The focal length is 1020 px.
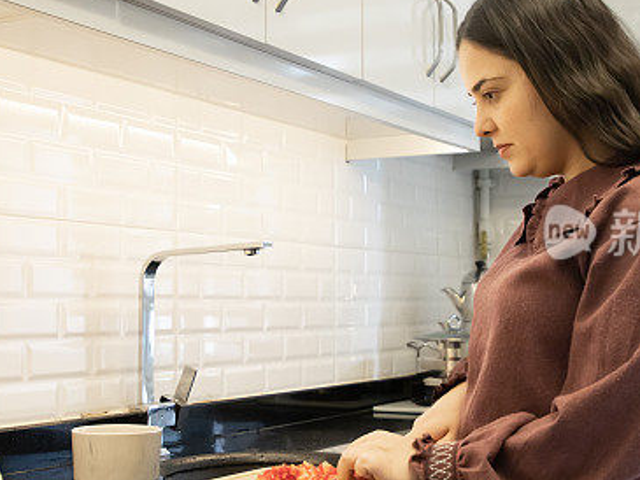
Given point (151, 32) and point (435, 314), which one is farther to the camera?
point (435, 314)

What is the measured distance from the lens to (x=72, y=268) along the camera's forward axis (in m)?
1.85

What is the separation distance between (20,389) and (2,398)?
0.14ft

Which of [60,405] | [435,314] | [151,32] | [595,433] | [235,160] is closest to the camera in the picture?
[595,433]

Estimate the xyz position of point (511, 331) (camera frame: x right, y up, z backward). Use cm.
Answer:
(26, -12, -141)

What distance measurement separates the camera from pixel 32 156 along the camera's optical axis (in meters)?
1.77

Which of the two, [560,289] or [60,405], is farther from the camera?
[60,405]

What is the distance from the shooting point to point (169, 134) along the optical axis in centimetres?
213

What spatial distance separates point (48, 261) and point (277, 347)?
80 cm

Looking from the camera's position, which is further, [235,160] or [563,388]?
[235,160]

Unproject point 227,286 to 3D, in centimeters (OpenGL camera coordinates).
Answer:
(-21, -10, -228)

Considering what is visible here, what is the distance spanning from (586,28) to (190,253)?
2.68ft

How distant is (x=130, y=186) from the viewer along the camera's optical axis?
2.01m

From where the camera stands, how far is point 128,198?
78.8 inches

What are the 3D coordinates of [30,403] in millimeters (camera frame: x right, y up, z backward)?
(-502, -285, -1746)

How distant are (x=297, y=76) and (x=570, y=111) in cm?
61

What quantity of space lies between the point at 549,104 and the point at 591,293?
31cm

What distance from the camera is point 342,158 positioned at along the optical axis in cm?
279

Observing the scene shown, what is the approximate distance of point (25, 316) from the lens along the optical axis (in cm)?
174

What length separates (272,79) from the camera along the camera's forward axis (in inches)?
73.0

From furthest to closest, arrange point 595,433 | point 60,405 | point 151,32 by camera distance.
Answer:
1. point 60,405
2. point 151,32
3. point 595,433

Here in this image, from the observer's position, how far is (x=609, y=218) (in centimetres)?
134

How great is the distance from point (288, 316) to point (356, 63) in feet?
2.37
